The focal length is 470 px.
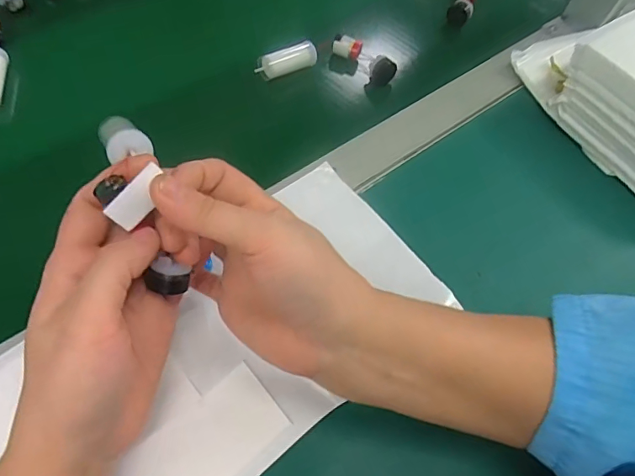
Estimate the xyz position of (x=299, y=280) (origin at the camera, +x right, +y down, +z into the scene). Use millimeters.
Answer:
(-8, 19, 211)

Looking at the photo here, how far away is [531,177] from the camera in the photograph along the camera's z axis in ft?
1.37

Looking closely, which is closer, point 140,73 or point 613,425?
point 613,425

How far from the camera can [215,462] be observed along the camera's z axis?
0.25m

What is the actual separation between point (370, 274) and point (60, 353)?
0.22m

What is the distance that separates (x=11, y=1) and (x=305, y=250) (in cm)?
41.4

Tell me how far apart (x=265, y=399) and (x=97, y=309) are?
114 millimetres

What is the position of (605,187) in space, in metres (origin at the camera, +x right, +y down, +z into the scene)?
(0.240, -0.042, 0.406)

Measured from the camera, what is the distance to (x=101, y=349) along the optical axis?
0.18m

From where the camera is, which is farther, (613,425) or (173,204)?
(613,425)

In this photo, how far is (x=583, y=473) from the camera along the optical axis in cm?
23.5

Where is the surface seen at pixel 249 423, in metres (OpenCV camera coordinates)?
(-0.037, 0.101, 0.257)

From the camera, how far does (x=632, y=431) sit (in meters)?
0.22

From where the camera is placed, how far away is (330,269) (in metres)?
0.22

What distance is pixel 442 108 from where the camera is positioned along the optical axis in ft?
1.42

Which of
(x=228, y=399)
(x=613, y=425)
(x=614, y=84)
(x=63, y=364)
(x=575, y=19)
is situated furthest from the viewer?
(x=575, y=19)

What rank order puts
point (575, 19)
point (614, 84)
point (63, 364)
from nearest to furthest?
1. point (63, 364)
2. point (614, 84)
3. point (575, 19)

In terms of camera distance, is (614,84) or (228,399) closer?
(228,399)

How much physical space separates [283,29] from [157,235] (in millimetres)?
635

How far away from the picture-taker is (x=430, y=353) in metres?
0.22

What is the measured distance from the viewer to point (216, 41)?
547 mm

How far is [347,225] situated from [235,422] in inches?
6.48

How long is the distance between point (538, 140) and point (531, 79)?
61 millimetres
